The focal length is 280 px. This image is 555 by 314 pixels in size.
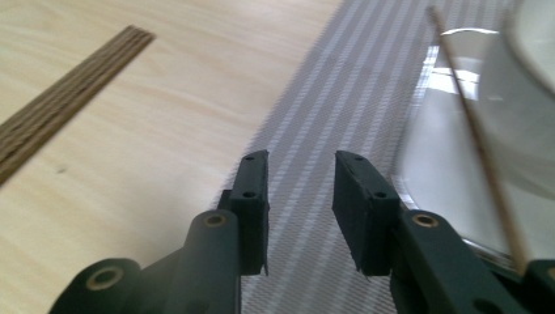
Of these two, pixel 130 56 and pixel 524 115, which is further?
pixel 130 56

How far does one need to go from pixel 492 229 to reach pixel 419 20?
17.0 cm

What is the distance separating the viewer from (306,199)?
0.496ft

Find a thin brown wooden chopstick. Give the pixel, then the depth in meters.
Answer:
[482, 152], 0.162 meters

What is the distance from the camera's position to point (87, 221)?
0.487 ft

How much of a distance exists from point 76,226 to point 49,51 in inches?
6.15

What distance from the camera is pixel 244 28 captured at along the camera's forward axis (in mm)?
228

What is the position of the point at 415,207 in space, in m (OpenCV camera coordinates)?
(0.071, 0.025, 0.145)

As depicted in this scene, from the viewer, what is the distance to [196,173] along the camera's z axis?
0.162 metres

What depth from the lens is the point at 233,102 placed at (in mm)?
188

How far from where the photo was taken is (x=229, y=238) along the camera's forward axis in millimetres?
63

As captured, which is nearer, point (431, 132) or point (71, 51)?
point (431, 132)

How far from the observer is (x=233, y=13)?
0.237 metres

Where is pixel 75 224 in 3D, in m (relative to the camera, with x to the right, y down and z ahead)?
(-0.105, 0.035, 0.148)

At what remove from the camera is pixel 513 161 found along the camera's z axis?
129 millimetres

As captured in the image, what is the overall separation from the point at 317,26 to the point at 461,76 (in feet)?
0.364

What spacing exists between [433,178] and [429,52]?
106 millimetres

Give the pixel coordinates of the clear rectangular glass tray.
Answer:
(445, 196)

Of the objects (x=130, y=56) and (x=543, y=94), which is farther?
(x=130, y=56)
